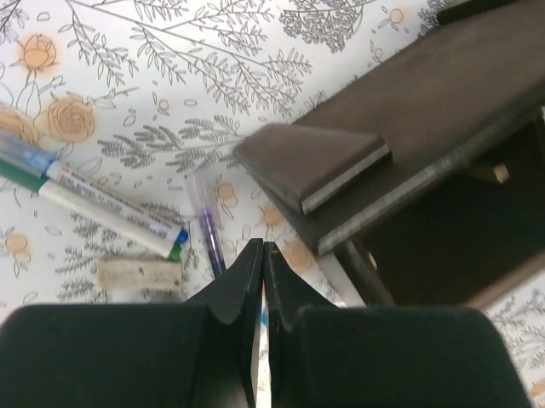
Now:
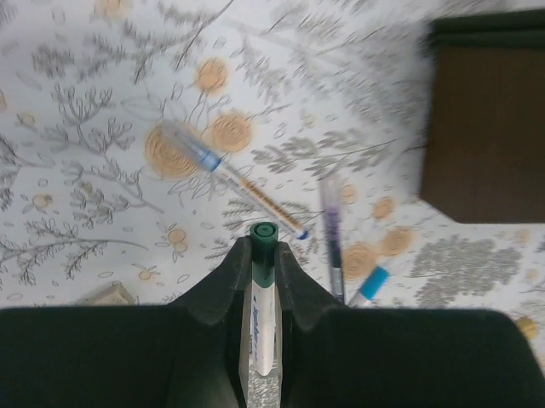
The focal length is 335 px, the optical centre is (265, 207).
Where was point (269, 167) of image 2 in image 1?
[122, 161]
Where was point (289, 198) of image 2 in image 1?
[151, 198]
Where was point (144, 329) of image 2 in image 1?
on the gripper
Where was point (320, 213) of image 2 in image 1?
[194, 218]
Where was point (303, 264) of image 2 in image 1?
[182, 282]
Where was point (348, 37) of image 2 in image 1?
[198, 12]
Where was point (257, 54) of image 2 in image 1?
[91, 29]
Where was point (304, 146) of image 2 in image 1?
[162, 136]
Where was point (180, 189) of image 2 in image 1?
[15, 185]
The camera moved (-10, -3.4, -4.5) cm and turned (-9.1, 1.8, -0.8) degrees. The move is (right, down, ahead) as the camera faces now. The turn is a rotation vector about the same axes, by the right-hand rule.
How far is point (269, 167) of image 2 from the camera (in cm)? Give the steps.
Match in image 1: (122, 161)
Lens distortion: small
With the camera's turn undone = (122, 161) rotated by (9.1, -1.8, 0.8) degrees = (105, 102)
Shift in x = 105 - 269 = -164 px
Pixels from centre = 105 - 265 = -160 px
Depth = (focal length * move right - pixels from centre * move ahead) / shift = (335 * (-10) - (-160) * (-4.5)) / (-164) = (-3350 - 720) / (-164) = -4070 / (-164) = 24.8 cm
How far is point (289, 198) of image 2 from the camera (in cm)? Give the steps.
Match in image 1: (151, 198)
Lens distortion: small
With the camera's turn undone = (151, 198) rotated by (9.1, -1.8, 0.8) degrees = (137, 142)
Shift in x = 137 - 289 = -152 px
Pixels from centre = 137 - 265 = -128 px
Depth = (focal length * move right - pixels from centre * move ahead) / shift = (335 * (-10) - (-128) * (-4.5)) / (-152) = (-3350 - 576) / (-152) = -3926 / (-152) = 25.8 cm
